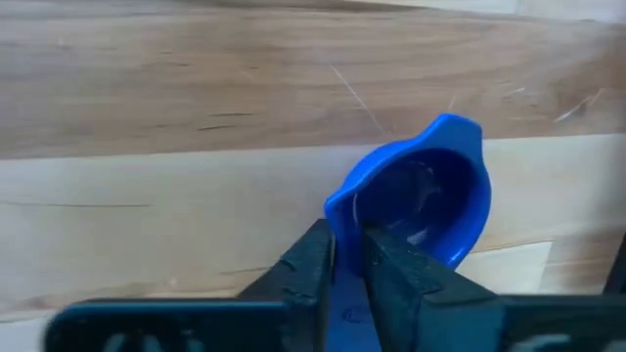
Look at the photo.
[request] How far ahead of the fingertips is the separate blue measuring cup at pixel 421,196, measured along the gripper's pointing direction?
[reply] 1.3 cm
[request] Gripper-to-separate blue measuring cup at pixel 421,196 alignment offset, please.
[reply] 2.8 cm to the right, then 0.7 cm up
